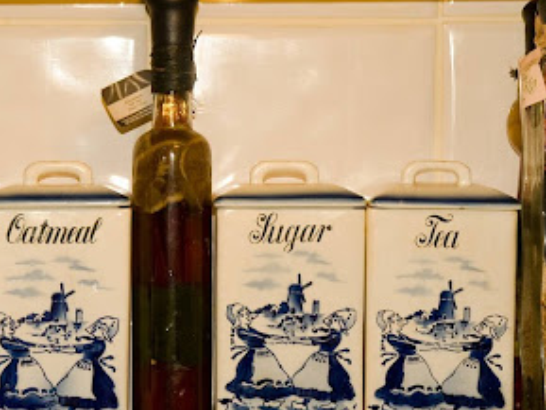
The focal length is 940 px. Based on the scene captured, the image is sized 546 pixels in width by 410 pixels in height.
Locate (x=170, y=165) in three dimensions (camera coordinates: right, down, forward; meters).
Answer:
(-0.08, -0.03, 0.71)

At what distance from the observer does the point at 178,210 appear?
705 millimetres

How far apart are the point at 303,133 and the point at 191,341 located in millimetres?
253

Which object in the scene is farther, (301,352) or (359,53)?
(359,53)

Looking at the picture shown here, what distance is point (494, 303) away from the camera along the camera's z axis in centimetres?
71

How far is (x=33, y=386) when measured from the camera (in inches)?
26.9

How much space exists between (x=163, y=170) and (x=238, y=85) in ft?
0.61

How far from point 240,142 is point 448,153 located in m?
0.19

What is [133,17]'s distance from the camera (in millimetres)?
857

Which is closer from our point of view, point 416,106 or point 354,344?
point 354,344

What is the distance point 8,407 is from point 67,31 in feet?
1.16

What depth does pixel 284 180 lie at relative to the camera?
0.88 meters

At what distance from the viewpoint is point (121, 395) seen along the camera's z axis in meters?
0.69

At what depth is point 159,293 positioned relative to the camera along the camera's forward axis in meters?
0.70

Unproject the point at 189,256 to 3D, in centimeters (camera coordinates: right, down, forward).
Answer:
(-6, 4, 71)

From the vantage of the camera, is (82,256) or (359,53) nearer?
(82,256)

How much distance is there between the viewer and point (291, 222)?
70cm

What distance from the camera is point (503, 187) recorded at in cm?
90

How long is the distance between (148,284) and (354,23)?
327 mm

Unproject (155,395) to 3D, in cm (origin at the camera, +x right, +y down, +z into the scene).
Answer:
(-9, 14, 71)

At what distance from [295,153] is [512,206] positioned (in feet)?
0.75
